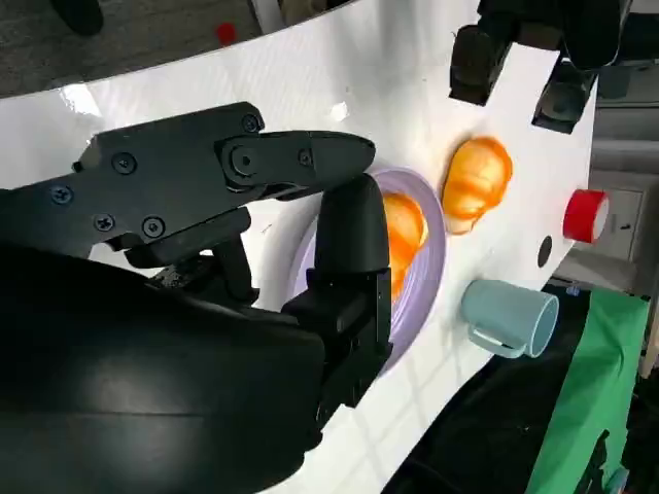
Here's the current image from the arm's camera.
Judging by eye, the purple plate at pixel (x=427, y=262) is 16.0 inches from the camera.
Measured from the camera, the spot at (x=542, y=466) sits behind the spot at (x=382, y=140) by 18.6 inches.
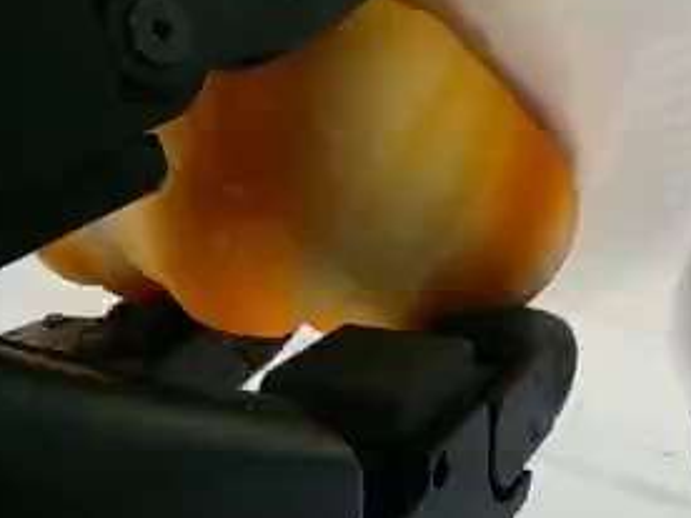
Judging by eye, the spot at (x=416, y=3) is 6.0 inches from the camera.
Measured from the camera, the spot at (x=544, y=514) sits behind the spot at (x=597, y=113) by 6.9 inches.
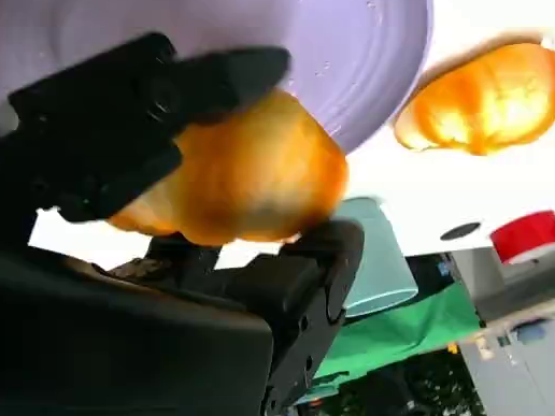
Judging by eye, the plate at pixel (x=368, y=23) is 7.9 inches from the camera.
Measured from the camera, the spot at (x=387, y=403) sits behind the spot at (x=426, y=28) by 73.8 inches.
